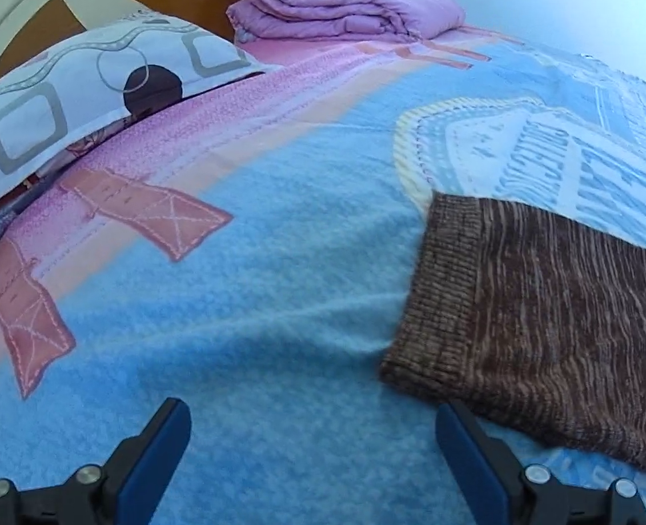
Find the brown knit garment. Give the pixel, then the depth in centimetres. Return JSON. -> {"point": [588, 319], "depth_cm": 13}
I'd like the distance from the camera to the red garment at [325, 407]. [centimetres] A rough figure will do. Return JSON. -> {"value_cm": null}
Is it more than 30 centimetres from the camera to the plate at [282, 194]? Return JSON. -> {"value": null}
Checking: how far is the point at [455, 155] from my camera right now in centimetres? A rough figure will do. Return JSON. -> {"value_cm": 25}
Which one is more distant from the lens: the point at [464, 321] or the point at [212, 233]? Return JSON. -> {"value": "point at [212, 233]"}
